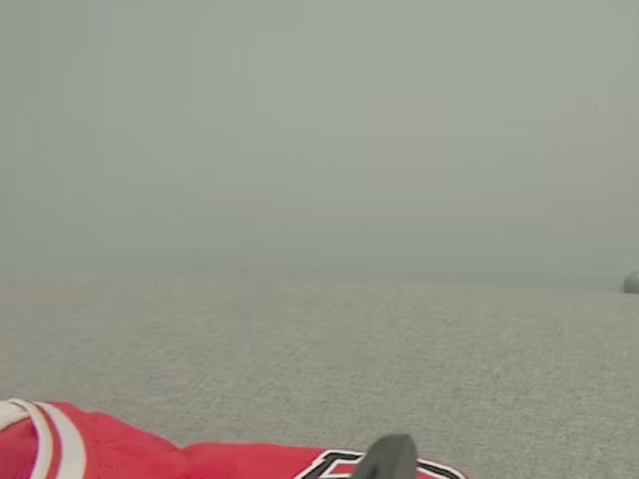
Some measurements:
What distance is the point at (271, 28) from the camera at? Relative to the camera, the point at (271, 28) sits at a depth of 74.8 centimetres.
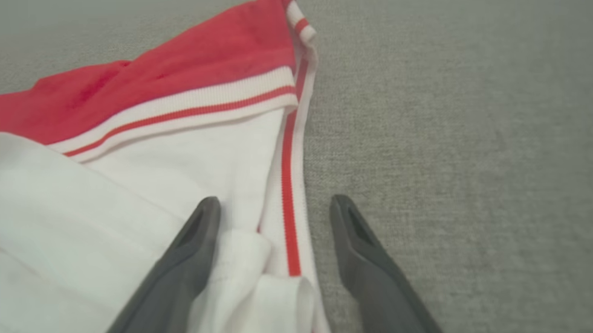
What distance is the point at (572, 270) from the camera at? Relative to the camera, the point at (572, 270) sits at a depth of 8.0 centimetres.
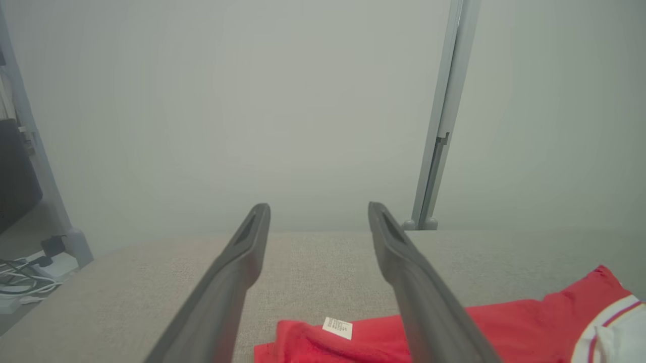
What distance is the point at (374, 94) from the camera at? Relative to the camera, the point at (374, 94) sits at a depth of 61.3 centimetres.
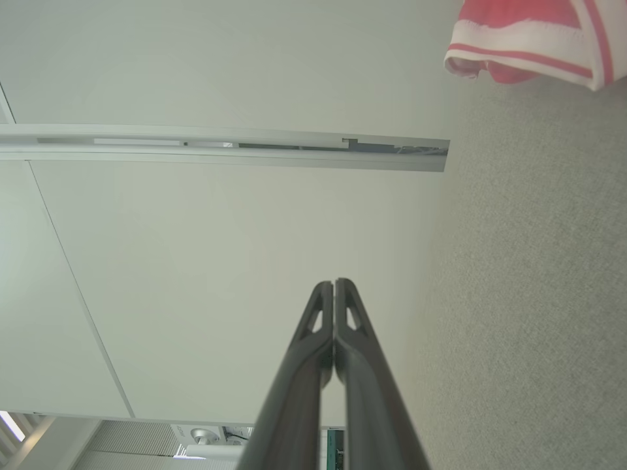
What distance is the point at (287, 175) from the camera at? Relative to the camera, the point at (287, 175) sits at a depth of 78.5 centimetres.
